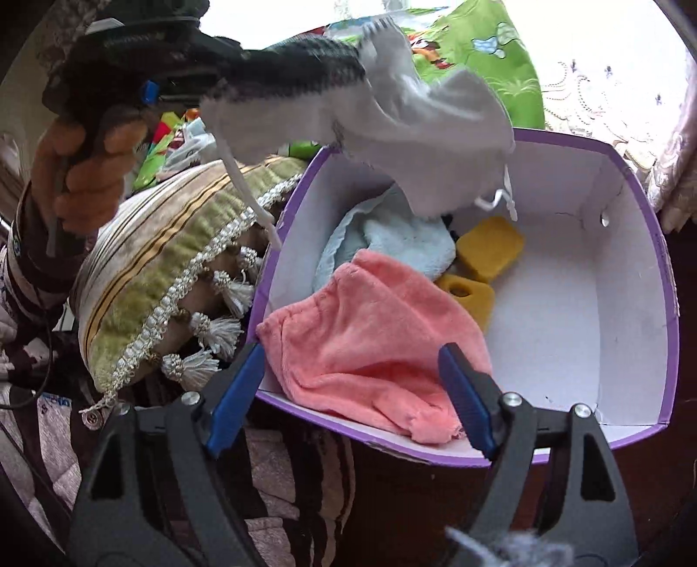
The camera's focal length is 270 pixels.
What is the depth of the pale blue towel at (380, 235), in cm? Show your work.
True span ≈ 12.1 cm
Edge pixels: (327, 241), (447, 229)
Span in the image = √((447 - 327)² + (241 - 229)²) = 121 px
Distance = focal length × true span / span in the image = 270 × 12.1 / 121 = 27.0 cm
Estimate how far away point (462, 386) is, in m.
0.085
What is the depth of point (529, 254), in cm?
24.4
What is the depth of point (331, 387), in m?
0.184
